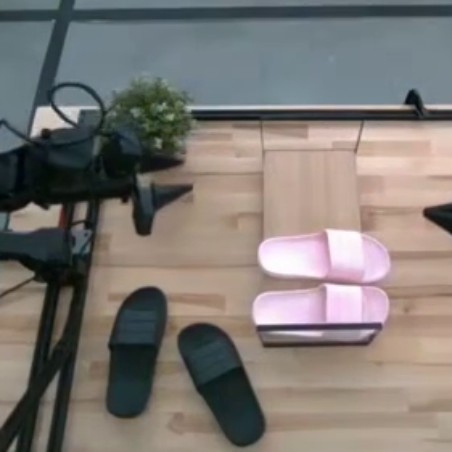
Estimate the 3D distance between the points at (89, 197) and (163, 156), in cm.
13.1
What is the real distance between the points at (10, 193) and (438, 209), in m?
0.600
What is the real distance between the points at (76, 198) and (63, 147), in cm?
10.1
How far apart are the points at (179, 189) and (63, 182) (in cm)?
16.8
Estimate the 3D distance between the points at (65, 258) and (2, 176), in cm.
29.2
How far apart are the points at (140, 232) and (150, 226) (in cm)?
1.7
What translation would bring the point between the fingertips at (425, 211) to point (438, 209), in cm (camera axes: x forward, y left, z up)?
-0.5, -1.8, 0.3
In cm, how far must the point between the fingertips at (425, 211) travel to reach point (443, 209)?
2.6
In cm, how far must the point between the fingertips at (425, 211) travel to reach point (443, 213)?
2.6
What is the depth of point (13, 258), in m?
0.883
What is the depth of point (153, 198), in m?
0.712
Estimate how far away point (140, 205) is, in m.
0.700
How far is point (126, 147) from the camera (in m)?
0.691
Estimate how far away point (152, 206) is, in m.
0.702
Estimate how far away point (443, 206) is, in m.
0.772
